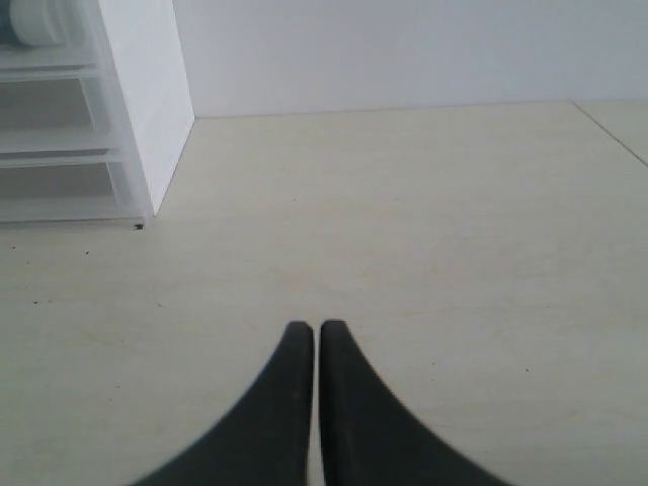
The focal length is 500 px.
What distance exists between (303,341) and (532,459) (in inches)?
9.34

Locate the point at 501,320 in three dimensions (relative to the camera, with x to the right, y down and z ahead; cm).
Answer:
(12.9, 7.1, 36.2)

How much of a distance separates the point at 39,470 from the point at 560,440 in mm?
293

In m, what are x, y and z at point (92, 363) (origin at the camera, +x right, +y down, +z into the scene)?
(-0.155, 0.096, 0.340)

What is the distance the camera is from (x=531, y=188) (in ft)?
1.66

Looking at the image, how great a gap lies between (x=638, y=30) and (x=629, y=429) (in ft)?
1.75

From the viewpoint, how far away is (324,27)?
1.996 feet

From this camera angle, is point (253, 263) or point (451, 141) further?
point (451, 141)

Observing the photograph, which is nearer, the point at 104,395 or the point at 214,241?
the point at 104,395

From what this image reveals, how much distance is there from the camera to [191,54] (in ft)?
2.04

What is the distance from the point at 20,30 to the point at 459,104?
508 millimetres

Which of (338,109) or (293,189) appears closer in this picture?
(293,189)

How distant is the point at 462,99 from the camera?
67.0cm

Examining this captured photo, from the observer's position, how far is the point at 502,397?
0.31 m

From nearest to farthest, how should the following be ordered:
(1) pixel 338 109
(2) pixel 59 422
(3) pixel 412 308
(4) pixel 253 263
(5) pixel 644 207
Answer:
(2) pixel 59 422, (3) pixel 412 308, (4) pixel 253 263, (5) pixel 644 207, (1) pixel 338 109

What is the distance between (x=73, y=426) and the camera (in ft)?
0.99

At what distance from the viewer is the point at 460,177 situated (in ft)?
1.73

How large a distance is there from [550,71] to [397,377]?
0.50 metres

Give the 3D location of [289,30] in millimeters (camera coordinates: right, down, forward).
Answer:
(-41, -233, 610)

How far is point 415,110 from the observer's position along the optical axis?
0.68m

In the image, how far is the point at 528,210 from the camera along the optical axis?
1.561 feet

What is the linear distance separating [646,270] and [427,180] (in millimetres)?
210

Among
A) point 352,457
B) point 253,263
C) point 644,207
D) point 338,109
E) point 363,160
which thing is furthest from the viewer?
point 338,109
